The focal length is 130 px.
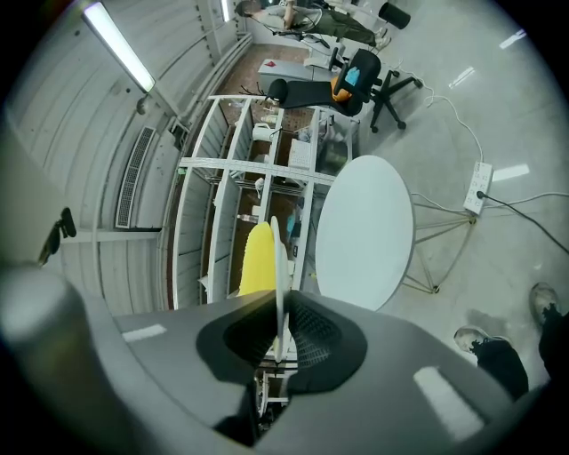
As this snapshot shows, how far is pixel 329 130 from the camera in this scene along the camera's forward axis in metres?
1.221

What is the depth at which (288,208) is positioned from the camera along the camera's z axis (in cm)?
183.3

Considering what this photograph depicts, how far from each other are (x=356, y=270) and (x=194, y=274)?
188.3 centimetres

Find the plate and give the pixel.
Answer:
(277,262)

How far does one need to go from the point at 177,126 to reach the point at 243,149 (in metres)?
1.124

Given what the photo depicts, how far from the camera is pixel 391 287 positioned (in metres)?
0.185

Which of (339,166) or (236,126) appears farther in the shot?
(236,126)

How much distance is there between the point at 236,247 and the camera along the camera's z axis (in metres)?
1.768

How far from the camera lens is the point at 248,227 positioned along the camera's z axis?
70.77 inches

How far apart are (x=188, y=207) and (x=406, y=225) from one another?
1653 millimetres

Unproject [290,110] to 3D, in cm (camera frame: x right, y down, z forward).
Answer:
(6.1, -192.0, 183.4)

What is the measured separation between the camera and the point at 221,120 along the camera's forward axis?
1.442m

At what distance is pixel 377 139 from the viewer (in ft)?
3.366

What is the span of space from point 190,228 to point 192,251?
297 millimetres

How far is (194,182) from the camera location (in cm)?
127.4

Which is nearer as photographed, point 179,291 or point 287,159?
point 179,291

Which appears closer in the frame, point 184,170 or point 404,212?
point 404,212

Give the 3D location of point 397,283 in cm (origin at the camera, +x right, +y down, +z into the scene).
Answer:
(18.3, 9.5, 17.4)
